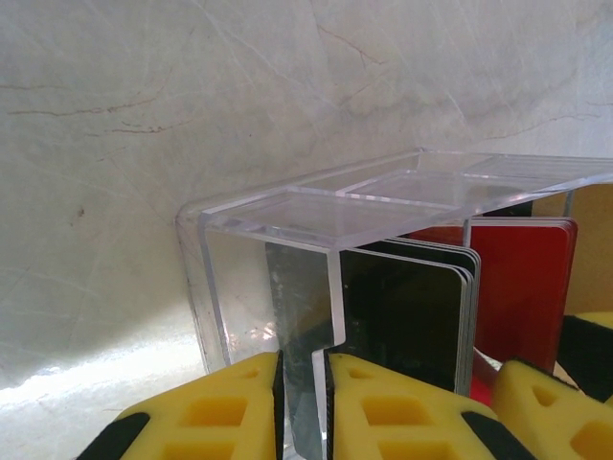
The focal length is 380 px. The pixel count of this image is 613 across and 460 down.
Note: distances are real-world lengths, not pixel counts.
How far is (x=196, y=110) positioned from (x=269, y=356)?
6.3 centimetres

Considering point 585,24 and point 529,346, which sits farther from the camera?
point 585,24

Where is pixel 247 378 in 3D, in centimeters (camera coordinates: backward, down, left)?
(-7.6, 3.0, 1.1)

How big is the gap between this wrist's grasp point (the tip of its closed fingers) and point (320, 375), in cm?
0.4

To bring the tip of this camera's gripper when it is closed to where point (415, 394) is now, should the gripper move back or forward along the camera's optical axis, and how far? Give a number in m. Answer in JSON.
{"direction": "back", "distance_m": 0.025}

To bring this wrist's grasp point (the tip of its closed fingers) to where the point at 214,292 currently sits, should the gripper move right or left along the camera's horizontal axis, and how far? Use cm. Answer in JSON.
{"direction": "left", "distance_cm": 2.7}

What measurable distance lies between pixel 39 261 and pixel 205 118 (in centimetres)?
5.2

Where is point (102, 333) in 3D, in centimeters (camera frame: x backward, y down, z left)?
(-9.7, 2.7, 5.1)

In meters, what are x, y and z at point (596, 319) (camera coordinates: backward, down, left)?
(-0.101, 0.024, -0.080)

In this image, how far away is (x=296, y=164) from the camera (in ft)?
0.378

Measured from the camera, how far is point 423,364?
92 millimetres

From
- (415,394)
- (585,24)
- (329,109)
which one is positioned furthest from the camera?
(585,24)

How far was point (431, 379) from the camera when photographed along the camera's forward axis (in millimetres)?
92

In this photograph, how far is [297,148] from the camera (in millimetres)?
114

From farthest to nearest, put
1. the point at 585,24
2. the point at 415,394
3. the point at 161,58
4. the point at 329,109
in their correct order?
the point at 585,24 → the point at 329,109 → the point at 161,58 → the point at 415,394

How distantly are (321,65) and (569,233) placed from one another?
80 millimetres

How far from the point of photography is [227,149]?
102mm

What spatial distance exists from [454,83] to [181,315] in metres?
0.130

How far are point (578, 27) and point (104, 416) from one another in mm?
256

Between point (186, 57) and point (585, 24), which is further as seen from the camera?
point (585, 24)

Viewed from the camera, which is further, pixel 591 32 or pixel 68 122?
pixel 591 32

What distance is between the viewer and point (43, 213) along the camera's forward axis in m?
0.083

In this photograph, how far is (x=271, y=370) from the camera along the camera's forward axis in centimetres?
7.8

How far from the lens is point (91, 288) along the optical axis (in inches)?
3.64

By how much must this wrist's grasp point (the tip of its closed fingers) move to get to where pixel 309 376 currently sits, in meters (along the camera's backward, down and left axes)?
(-0.003, 0.002, -0.001)

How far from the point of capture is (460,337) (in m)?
0.085

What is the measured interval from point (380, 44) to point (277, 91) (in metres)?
0.042
